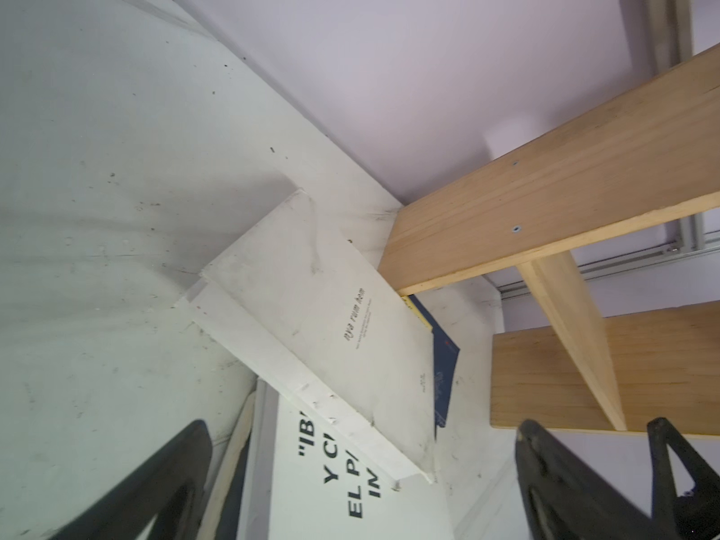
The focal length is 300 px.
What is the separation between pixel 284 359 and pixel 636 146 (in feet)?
1.139

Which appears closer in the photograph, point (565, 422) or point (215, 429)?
point (215, 429)

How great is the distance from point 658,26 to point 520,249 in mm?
272

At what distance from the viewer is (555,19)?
1.100ft

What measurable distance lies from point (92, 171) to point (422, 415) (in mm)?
353

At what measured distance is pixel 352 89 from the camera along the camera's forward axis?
17.13 inches

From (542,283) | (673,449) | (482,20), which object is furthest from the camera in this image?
(482,20)

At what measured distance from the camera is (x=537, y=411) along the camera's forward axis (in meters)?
0.550

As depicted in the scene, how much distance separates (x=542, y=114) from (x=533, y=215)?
0.226m

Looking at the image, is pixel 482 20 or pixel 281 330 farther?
pixel 482 20

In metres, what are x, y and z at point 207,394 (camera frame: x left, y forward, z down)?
(0.130, 0.263, 0.100)

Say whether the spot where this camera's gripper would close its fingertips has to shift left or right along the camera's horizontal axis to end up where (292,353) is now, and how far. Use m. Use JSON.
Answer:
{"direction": "left", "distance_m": 0.050}

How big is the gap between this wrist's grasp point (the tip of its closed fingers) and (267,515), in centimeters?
16.2

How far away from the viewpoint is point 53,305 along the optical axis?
0.687 feet

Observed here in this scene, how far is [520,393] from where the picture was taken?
0.588m

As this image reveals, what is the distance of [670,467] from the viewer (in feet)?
0.764

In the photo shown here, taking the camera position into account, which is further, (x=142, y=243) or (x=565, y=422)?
(x=565, y=422)

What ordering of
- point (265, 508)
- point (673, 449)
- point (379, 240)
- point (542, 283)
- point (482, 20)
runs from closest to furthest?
point (265, 508)
point (673, 449)
point (542, 283)
point (482, 20)
point (379, 240)

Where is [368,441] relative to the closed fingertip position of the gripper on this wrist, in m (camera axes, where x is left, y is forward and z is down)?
(-0.007, 0.165, 0.086)

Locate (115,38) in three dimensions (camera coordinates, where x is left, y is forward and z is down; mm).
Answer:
(225, 282, -200)

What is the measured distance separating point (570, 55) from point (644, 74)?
0.099 metres

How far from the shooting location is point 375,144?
0.511m

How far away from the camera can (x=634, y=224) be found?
9.17 inches

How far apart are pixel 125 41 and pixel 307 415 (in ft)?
1.191

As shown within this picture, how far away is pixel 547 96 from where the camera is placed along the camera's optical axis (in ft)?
1.345

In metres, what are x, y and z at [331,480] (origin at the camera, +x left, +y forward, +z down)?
(0.023, 0.246, 0.158)

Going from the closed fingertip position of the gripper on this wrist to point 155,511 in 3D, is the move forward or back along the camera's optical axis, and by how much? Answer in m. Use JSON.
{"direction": "back", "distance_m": 0.023}
